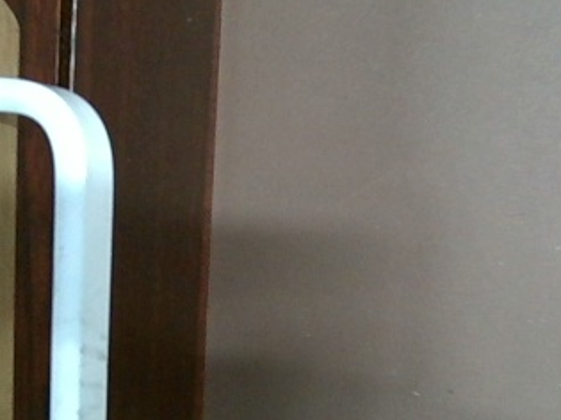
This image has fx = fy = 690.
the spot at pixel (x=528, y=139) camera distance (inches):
10.4
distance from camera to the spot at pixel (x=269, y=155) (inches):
11.6
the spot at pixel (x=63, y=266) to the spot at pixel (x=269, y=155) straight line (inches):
6.3
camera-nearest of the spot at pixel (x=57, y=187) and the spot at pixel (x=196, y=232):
spot at pixel (x=57, y=187)
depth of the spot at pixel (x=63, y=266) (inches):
5.6
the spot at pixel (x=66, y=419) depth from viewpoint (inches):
5.8
